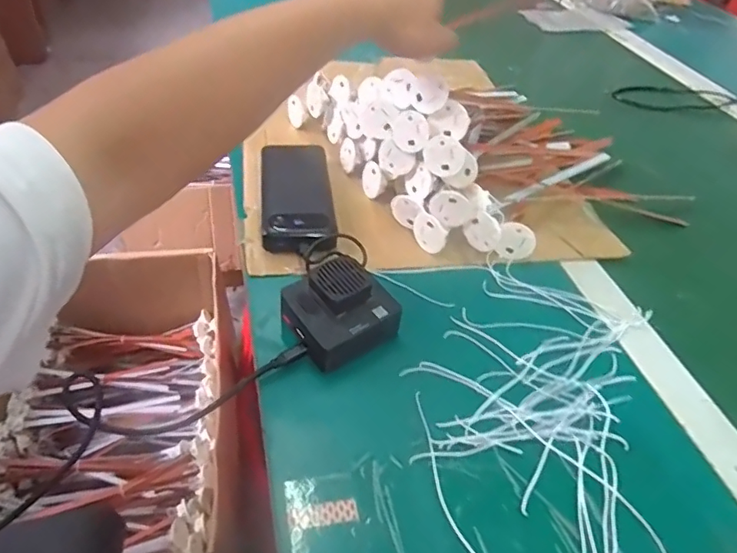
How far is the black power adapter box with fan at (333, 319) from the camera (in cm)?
42.5
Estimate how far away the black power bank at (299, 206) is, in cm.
55.0
